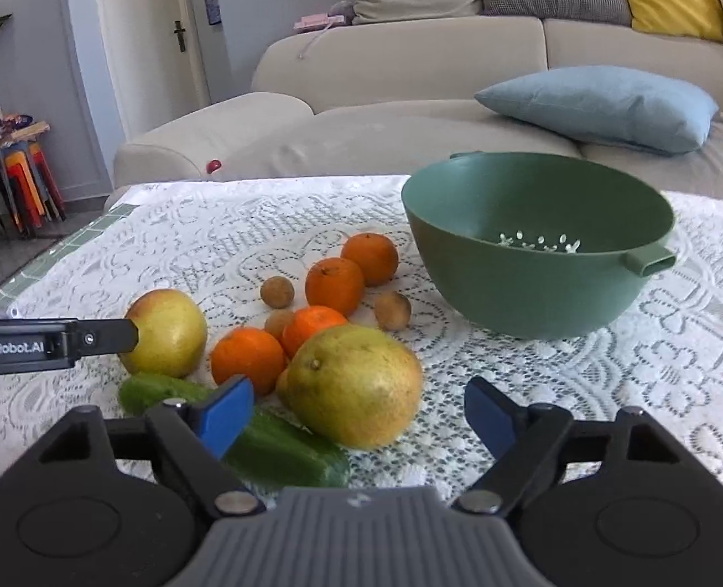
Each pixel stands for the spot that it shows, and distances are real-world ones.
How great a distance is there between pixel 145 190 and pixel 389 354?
72.4 centimetres

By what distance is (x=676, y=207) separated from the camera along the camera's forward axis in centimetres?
39.8

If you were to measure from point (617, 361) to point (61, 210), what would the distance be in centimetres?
299.2

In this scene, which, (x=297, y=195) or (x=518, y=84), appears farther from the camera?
(x=518, y=84)

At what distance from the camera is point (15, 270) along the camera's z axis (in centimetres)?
180.0

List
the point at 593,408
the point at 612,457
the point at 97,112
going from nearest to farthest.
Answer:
the point at 612,457 → the point at 593,408 → the point at 97,112

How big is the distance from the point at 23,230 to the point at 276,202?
2.69 metres

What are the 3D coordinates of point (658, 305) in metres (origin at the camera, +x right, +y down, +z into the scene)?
(0.233, 0.011, 0.265)

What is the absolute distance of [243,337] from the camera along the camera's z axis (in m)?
0.24

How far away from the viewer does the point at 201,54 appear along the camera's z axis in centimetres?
256.0

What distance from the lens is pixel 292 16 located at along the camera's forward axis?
4.332 ft

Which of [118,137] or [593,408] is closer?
[593,408]

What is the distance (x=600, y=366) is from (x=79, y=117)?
8.747 feet

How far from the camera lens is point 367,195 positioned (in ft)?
1.68

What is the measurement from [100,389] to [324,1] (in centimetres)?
151.6

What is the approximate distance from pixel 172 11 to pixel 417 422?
10.577ft

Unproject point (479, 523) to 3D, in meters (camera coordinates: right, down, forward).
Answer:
(0.017, 0.033, 0.051)

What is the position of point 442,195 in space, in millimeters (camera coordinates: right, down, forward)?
(67, -82, 336)

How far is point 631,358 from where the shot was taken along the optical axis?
0.23m

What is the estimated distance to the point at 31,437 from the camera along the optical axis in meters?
0.23

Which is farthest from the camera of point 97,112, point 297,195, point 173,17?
point 173,17

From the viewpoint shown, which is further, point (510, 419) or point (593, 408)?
point (593, 408)

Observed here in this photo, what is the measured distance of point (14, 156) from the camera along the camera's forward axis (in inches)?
70.22
